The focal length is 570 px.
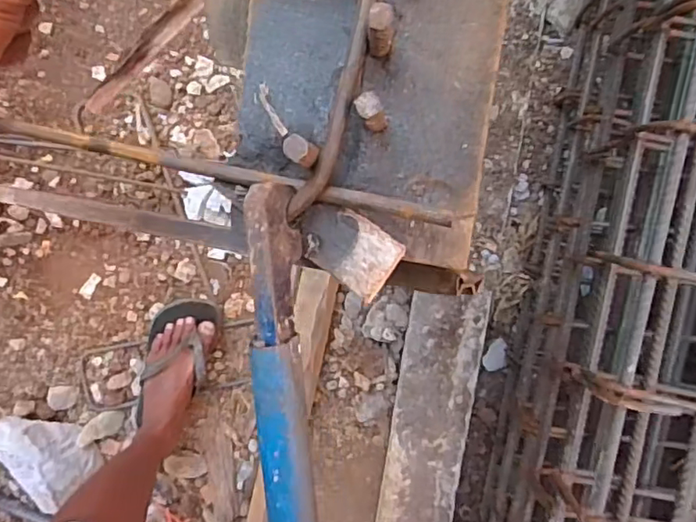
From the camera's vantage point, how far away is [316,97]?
10.36 inches

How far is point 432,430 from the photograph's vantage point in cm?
98.7

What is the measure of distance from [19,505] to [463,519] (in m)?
0.805

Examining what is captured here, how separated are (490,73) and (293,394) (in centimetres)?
16.7

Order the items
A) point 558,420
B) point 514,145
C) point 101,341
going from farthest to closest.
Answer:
point 101,341, point 514,145, point 558,420

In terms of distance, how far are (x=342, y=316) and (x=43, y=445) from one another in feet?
1.819

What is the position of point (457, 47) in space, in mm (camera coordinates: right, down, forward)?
(50, -97, 256)

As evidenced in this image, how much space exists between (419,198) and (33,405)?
100.4 centimetres

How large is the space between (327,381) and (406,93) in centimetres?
86.2

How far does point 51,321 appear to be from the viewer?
1.040 m

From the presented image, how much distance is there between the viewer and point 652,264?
0.524 m

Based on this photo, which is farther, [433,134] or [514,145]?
[514,145]

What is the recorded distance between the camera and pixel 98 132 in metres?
1.015

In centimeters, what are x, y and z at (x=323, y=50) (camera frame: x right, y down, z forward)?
(-1.1, -9.8, 26.3)

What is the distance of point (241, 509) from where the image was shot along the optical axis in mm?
1062

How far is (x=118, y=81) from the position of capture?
46.7cm

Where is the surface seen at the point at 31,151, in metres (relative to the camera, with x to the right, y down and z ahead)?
(-0.555, -0.192, 1.000)

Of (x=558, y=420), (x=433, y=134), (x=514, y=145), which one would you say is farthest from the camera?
(x=514, y=145)

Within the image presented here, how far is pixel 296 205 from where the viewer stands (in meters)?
0.253

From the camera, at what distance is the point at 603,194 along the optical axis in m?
0.714

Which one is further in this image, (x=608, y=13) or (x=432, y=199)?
(x=608, y=13)

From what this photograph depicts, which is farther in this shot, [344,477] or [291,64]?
[344,477]

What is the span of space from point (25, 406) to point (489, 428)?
815 mm
